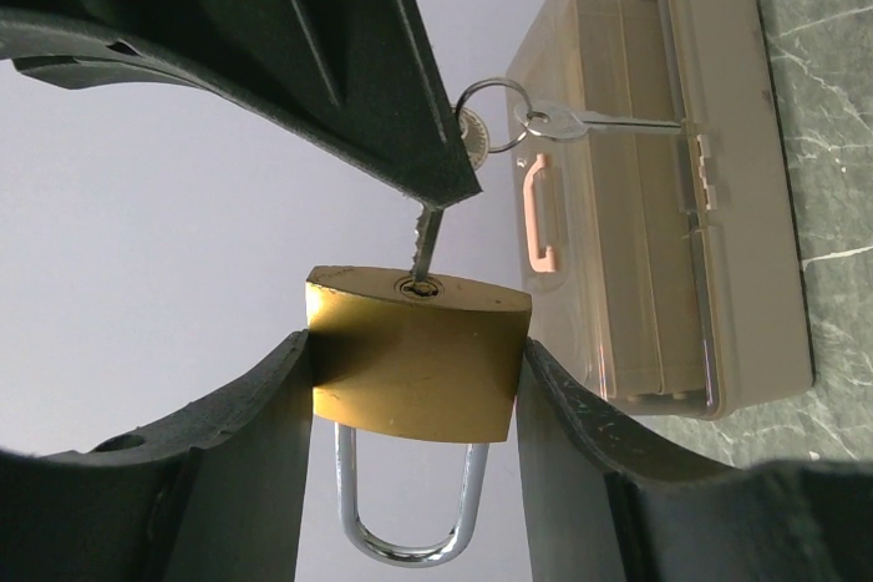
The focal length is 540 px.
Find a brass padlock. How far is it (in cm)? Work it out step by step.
Position in the image: (416, 344)
Edges: (401, 436), (420, 282)
Size in the image = sqrt((420 - 401)**2 + (436 - 282)**2) = 155 px
Actual size ~ 4.1 cm
Distance = focal length * actual size / size in the image = 540 * 4.1 / 155 = 14.3 cm
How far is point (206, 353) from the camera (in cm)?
67.7
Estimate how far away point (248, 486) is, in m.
0.086
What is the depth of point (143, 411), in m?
0.655
